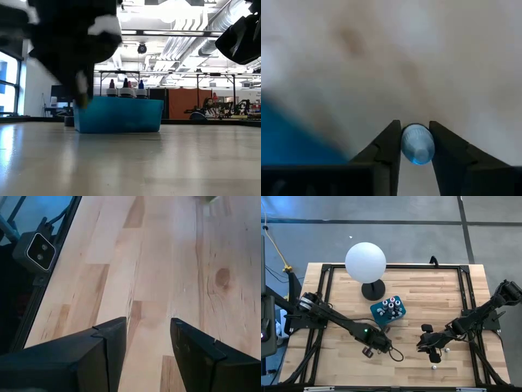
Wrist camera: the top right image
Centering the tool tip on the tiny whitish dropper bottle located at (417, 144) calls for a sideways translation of 3 millimetres left.
